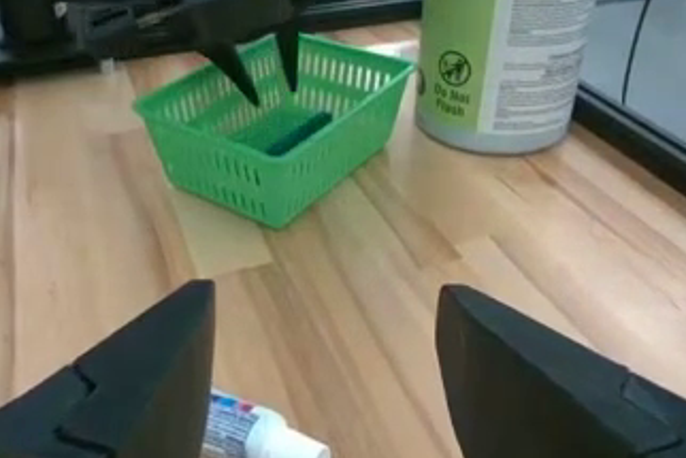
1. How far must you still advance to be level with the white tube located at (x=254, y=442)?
0.108 m
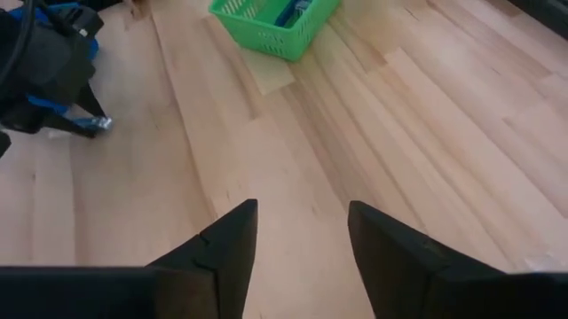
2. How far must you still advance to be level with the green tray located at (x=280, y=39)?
0.228 m
